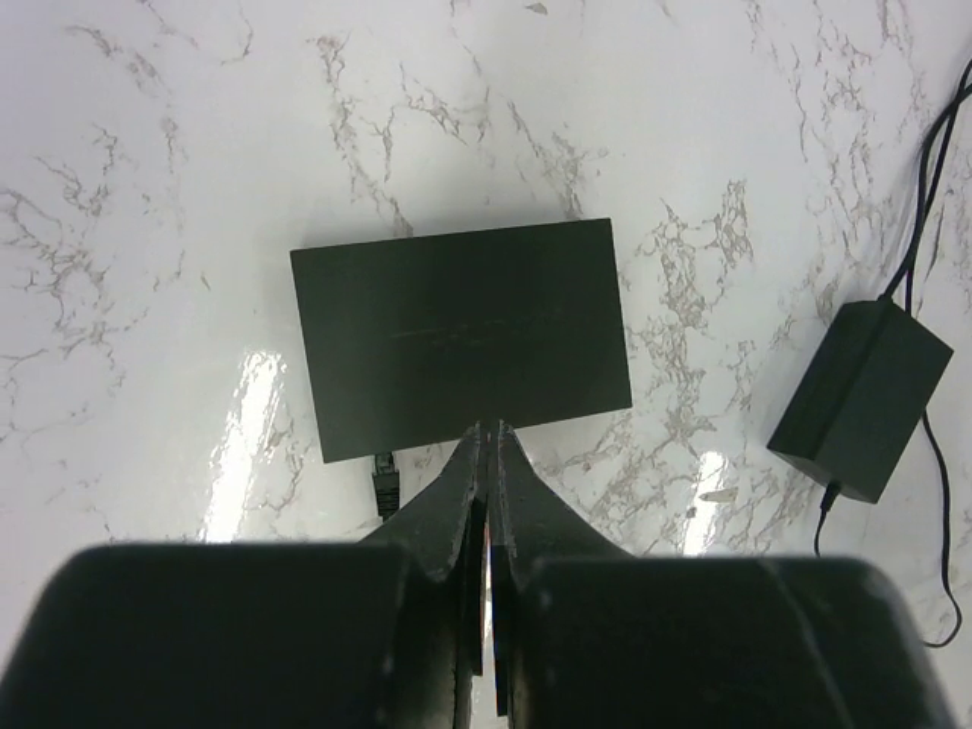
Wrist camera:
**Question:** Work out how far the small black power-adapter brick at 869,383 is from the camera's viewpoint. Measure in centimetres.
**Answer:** It's about 33.4 cm away.

